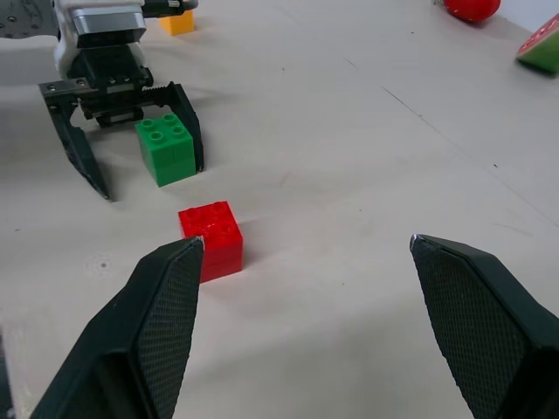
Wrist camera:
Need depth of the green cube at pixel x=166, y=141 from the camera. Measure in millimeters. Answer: Depth: 235 mm.
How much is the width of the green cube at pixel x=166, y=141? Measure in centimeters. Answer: Roughly 3.6 cm.
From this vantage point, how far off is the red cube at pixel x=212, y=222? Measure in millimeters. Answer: Looks like 196 mm.
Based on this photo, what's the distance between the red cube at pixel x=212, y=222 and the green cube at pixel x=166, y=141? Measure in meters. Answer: Somewhere around 0.076 m.
